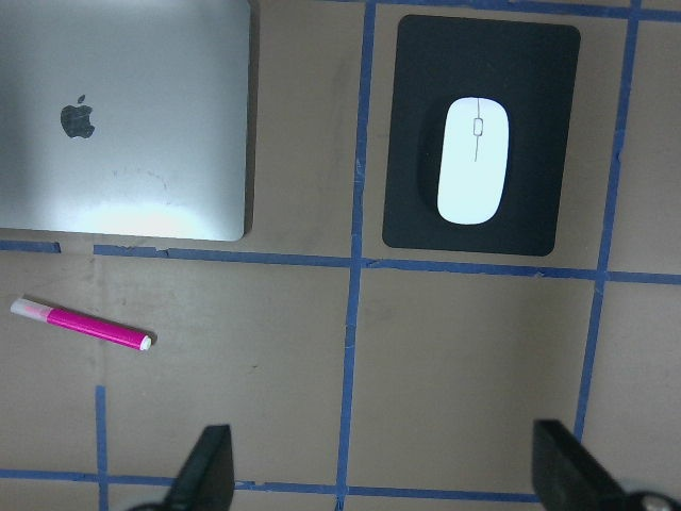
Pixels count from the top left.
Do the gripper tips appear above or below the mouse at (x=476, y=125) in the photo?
below
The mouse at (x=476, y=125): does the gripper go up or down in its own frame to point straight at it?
up
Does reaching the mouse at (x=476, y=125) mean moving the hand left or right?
right
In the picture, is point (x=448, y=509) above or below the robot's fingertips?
below
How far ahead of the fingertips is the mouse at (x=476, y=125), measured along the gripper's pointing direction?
0.293 m
